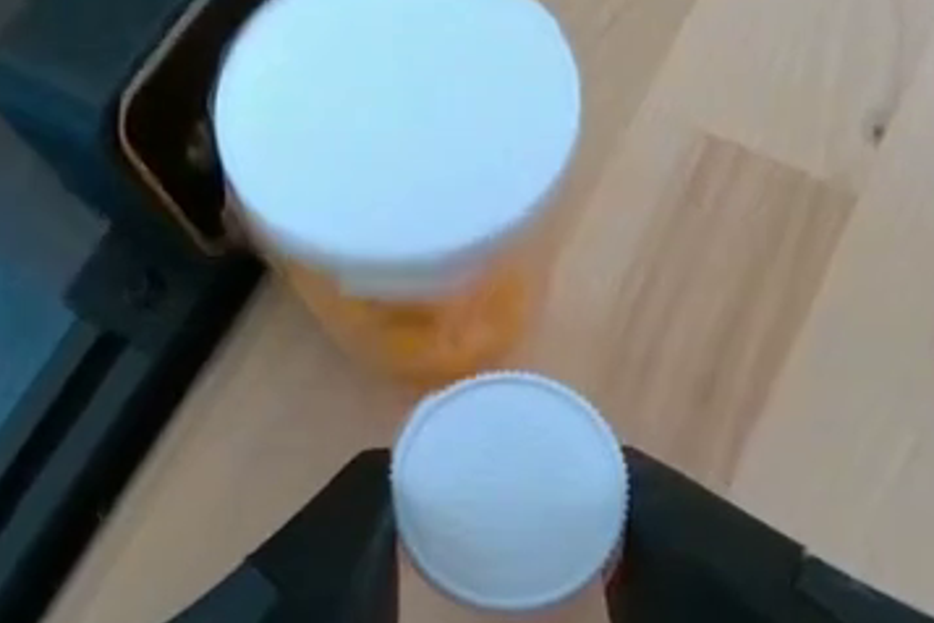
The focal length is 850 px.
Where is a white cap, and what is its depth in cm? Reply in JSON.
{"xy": [511, 485], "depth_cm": 9.2}
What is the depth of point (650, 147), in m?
0.176
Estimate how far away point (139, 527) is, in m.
0.161
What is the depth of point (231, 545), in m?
0.157
